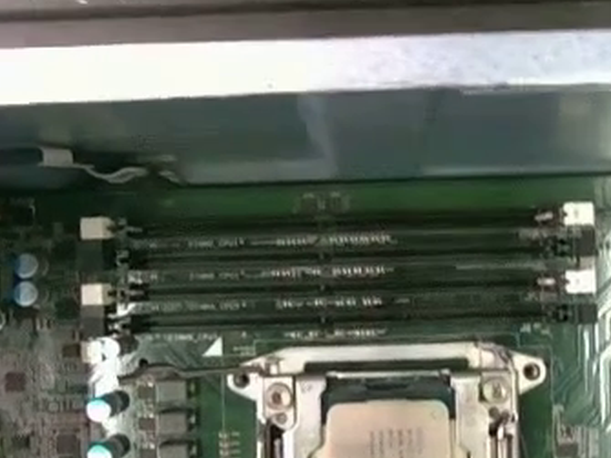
* **far object pixel (103, 132) vs pixel (325, 245):** Pixel (325, 245).
* **distance camera to pixel (183, 442):** 23 centimeters.
* **estimated depth of the cpu at (389, 457):** 22 centimeters.
* **depth to pixel (194, 6):** 9 centimeters.
* **pixel (190, 249) depth estimate:** 24 centimeters.
